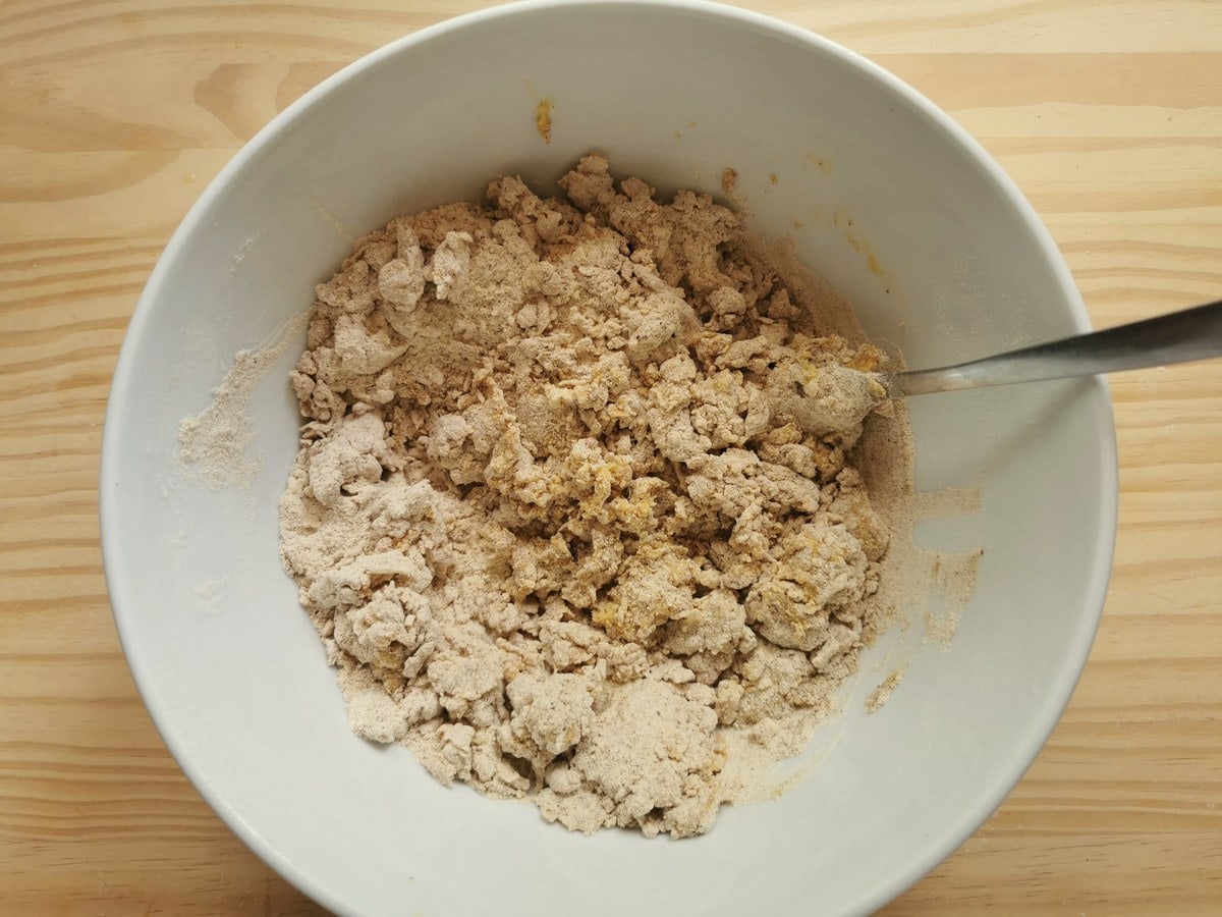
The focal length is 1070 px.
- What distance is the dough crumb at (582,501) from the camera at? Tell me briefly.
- It's roughly 25.8 centimetres from the lens.
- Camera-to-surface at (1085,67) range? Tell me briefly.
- It's roughly 27.3 centimetres from the lens.
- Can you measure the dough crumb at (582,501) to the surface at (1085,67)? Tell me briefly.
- I'd say 16.9 centimetres.
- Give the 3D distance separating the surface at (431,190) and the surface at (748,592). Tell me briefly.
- Roughly 12.5 centimetres.
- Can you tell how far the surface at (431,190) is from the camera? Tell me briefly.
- It's about 26.2 centimetres away.
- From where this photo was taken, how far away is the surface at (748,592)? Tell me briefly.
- Around 26.0 centimetres.
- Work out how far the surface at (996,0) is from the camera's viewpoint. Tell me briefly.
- I'd estimate 27.4 centimetres.
